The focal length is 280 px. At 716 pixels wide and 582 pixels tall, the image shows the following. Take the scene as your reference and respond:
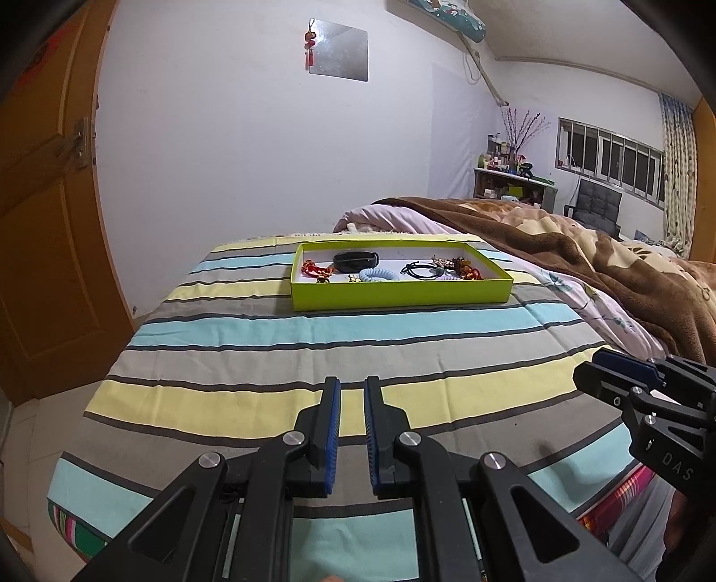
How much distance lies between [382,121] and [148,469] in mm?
1861

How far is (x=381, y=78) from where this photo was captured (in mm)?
1248

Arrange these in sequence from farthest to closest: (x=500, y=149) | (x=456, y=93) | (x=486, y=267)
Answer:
(x=500, y=149), (x=456, y=93), (x=486, y=267)

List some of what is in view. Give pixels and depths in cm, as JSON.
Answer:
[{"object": "striped bed", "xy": [313, 331], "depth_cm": 27.4}, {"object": "green tray", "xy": [402, 295], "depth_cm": 30.7}]

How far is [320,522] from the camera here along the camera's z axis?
4.64 inches

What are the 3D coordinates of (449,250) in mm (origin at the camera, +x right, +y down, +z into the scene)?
(163, -107, 445)

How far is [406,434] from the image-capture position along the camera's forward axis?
0.079 m

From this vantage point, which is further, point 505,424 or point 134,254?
point 134,254

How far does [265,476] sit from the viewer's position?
0.062 m

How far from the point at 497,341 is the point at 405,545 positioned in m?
0.220

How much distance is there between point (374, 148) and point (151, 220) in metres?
1.321

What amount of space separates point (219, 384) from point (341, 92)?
1.615m

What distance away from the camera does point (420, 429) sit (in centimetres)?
17.6

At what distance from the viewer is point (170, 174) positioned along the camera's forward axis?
914mm

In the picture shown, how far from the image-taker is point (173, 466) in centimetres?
13.5

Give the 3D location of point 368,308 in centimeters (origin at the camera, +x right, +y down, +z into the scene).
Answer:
(1.5, -0.5, 31.3)

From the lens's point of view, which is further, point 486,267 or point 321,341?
point 486,267

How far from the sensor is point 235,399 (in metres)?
0.195
